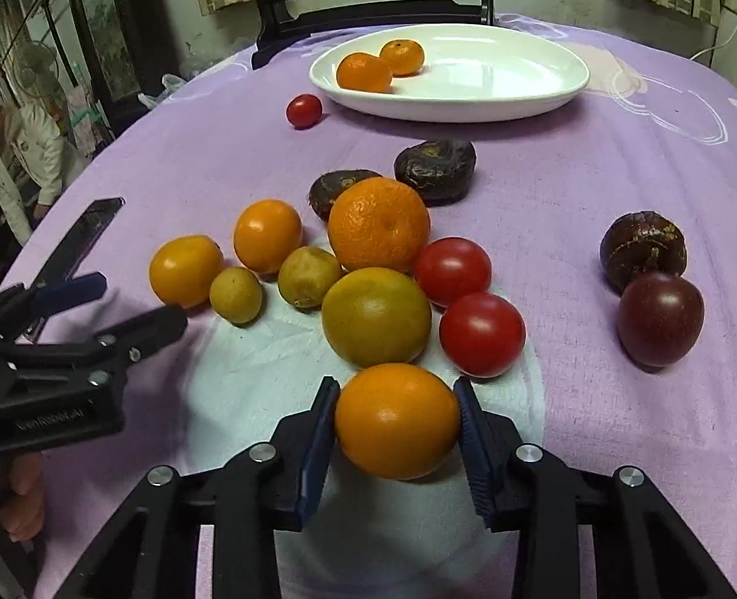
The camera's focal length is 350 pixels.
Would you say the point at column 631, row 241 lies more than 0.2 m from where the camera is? No.
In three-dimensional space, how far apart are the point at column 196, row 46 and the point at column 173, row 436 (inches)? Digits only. 66.3
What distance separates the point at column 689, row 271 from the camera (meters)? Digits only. 0.128
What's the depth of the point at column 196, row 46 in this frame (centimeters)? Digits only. 112.2
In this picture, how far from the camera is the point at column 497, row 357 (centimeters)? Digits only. 11.0
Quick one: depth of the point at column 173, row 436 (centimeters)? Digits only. 13.2
